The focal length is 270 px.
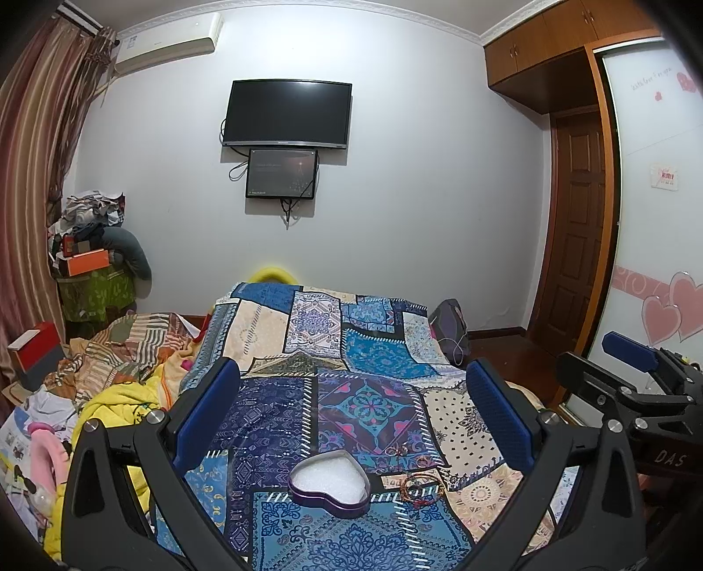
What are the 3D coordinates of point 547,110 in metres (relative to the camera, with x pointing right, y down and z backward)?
(1.643, -1.463, -1.474)

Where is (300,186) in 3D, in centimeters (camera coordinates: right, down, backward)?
(-29.2, -54.4, -143.0)

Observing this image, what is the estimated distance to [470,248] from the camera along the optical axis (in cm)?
181.9

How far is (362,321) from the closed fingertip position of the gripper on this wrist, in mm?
793

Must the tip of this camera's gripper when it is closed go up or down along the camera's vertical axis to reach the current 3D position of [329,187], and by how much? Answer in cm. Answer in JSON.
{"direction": "up", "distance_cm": 60.4}

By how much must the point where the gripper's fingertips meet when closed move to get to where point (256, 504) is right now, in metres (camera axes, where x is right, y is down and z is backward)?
(-0.121, 0.244, -0.108)

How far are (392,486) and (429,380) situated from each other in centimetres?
34.5

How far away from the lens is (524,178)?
5.732 ft

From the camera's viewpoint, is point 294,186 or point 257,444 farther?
point 294,186

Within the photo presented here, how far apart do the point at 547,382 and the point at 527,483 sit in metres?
2.037

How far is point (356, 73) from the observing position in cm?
134.7

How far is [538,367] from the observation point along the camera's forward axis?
1.631 metres

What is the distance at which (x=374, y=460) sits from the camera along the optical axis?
0.340m

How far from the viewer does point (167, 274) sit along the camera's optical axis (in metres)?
1.474

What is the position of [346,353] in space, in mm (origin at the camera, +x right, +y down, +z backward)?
(-19, 208, -777)

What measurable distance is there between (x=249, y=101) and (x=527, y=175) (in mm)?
2109

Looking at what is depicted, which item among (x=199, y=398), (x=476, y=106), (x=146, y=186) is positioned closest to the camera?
(x=199, y=398)

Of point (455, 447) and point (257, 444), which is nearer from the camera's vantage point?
point (257, 444)

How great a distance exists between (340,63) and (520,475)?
201.0 cm

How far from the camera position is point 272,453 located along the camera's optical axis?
0.322 metres

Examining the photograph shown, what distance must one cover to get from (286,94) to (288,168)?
473mm

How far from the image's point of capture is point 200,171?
1.356 m

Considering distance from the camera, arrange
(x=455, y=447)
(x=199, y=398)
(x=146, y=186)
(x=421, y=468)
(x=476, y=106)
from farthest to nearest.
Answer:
(x=476, y=106) → (x=146, y=186) → (x=455, y=447) → (x=421, y=468) → (x=199, y=398)

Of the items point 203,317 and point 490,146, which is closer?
point 203,317

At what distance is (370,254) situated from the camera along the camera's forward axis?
5.569 ft

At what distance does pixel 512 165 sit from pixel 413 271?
1.197 meters

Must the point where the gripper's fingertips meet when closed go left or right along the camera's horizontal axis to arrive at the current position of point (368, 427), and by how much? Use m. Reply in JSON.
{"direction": "right", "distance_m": 0.027}
